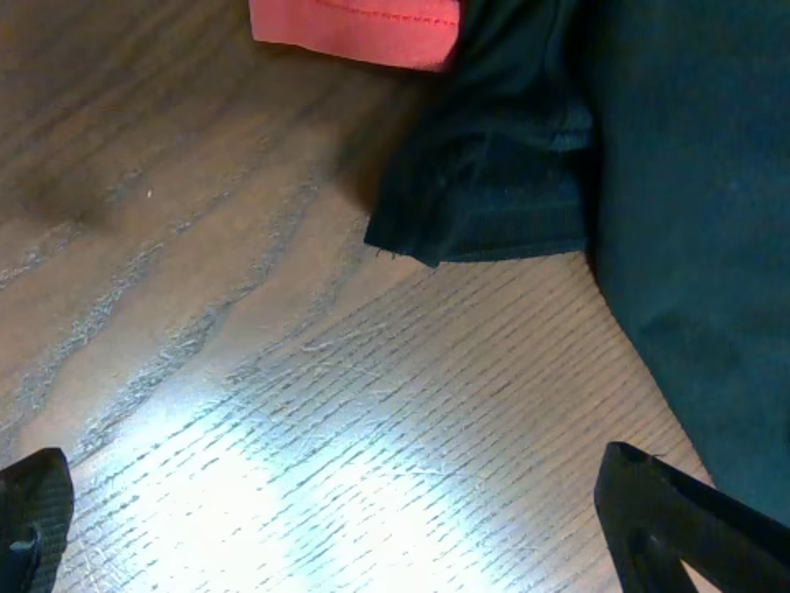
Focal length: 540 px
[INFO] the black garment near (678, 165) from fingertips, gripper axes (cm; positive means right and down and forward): [10.0, -4.2, 8.2]
